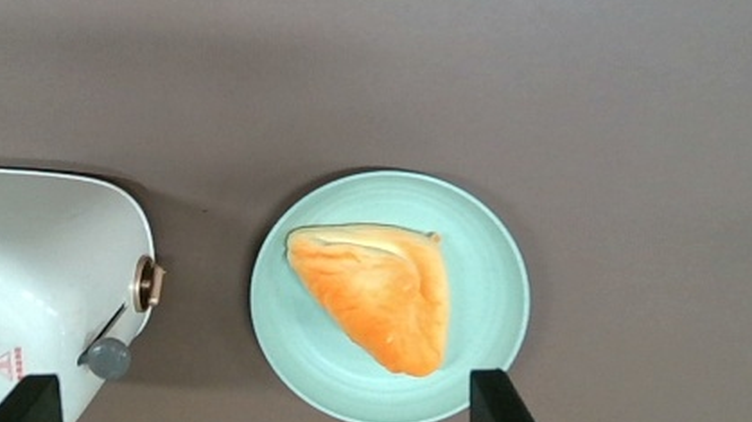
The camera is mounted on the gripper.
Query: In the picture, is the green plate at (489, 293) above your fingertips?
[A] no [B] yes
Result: B
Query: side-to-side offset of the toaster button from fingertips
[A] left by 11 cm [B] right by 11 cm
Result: A
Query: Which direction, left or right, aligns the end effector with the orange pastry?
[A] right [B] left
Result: A
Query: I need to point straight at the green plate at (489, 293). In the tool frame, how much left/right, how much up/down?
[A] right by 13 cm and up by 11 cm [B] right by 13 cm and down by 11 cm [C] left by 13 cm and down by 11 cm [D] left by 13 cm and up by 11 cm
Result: B
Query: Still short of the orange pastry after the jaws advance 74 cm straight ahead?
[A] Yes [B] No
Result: B
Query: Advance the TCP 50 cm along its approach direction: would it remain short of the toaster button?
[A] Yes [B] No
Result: B
